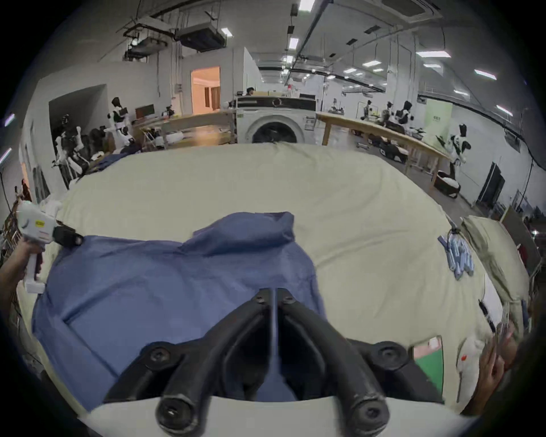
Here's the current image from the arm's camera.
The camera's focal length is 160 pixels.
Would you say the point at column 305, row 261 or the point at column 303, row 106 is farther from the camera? the point at column 303, row 106
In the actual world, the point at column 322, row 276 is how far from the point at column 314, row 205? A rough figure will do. roughly 0.17m
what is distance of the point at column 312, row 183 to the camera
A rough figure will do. roughly 0.42m
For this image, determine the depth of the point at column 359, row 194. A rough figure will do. roughly 0.40m
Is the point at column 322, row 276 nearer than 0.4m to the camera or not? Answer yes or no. yes
